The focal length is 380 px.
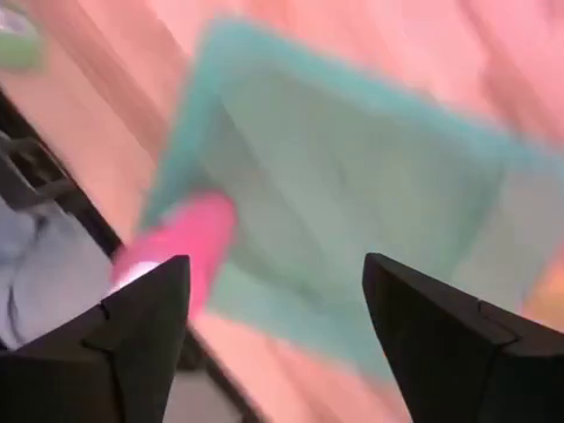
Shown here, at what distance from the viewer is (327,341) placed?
1.121ft

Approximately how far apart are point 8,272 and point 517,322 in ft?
1.806

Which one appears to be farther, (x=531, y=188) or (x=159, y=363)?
(x=531, y=188)

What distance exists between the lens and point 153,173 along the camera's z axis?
0.311 metres

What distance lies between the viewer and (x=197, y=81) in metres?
0.295

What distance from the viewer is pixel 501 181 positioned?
309 mm

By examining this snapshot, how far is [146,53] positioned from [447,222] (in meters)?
0.273

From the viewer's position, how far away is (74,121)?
302 mm

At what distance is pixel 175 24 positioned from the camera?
0.285m

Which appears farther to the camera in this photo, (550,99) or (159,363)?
(550,99)

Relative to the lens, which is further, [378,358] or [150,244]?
[378,358]

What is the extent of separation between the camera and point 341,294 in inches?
13.07

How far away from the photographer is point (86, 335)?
6.0cm

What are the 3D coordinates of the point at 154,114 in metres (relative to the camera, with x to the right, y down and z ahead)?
(-0.103, -0.078, 0.300)

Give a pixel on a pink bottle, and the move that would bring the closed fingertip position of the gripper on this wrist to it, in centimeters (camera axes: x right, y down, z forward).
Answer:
(183,240), offset (-5.4, -0.3, 9.5)

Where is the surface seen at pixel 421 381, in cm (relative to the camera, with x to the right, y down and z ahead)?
(2.9, 3.5, 8.2)

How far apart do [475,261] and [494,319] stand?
0.918ft

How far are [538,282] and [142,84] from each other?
1.171 ft
